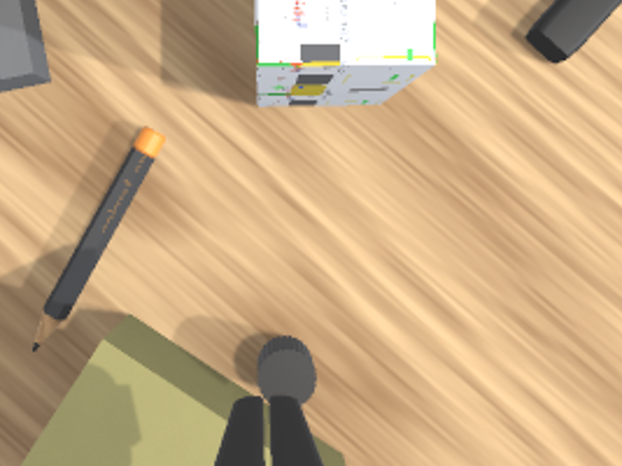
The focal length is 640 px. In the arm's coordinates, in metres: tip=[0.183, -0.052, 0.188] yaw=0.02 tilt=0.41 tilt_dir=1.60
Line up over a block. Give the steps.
Block: pixel (143, 457)
Spot straight below the gripper: (263, 278)
Error right in the image ≈ -0.040 m
Error up in the image ≈ -0.048 m
Image right, in the arm's axes = (cos(yaw), sin(yaw)) = (cos(0.02), sin(0.02)) = (1.000, 0.020)
Image up, in the arm's axes = (-sin(yaw), cos(yaw)) = (-0.020, 1.000)
Move = error right * image right + error up * image up = -0.040 * (1.000, 0.020) + (-0.048) * (-0.020, 1.000) = (-0.039, -0.049) m
New position = tip + move = (0.183, -0.052) + (-0.039, -0.049) = (0.144, -0.101) m
Distance to move = sqrt((-0.039)^2 + (-0.049)^2) = 0.063 m
Already lined up (within 0.02 m)? 0.063 >= 0.02, so no
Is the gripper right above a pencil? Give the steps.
Pencil: pixel (99, 231)
Spot straight below the gripper: (263, 278)
Error right in the image ≈ -0.061 m
Error up in the image ≈ 0.020 m
Image right, in the arm's axes = (cos(yaw), sin(yaw)) = (cos(0.02), sin(0.02)) = (1.000, 0.020)
Image up, in the arm's axes = (-sin(yaw), cos(yaw)) = (-0.020, 1.000)
Move = error right * image right + error up * image up = -0.061 * (1.000, 0.020) + 0.020 * (-0.020, 1.000) = (-0.061, 0.019) m
New position = tip + move = (0.183, -0.052) + (-0.061, 0.019) = (0.122, -0.033) m
Distance to move = sqrt((-0.061)^2 + 0.019^2) = 0.064 m
Lined up (within 0.02 m)? 0.064 >= 0.02, so no
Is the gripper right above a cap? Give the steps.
Cap: pixel (285, 369)
Spot straight below the gripper: (263, 278)
Error right in the image ≈ 0.006 m
Error up in the image ≈ -0.028 m
Image right, in the arm's axes = (cos(yaw), sin(yaw)) = (cos(0.02), sin(0.02)) = (1.000, 0.020)
Image up, in the arm's axes = (-sin(yaw), cos(yaw)) = (-0.020, 1.000)
Move = error right * image right + error up * image up = 0.006 * (1.000, 0.020) + (-0.028) * (-0.020, 1.000) = (0.007, -0.028) m
New position = tip + move = (0.183, -0.052) + (0.007, -0.028) = (0.190, -0.080) m
Distance to move = sqrt(0.007^2 + (-0.028)^2) = 0.029 m
Lined up (within 0.02 m)? 0.029 >= 0.02, so no
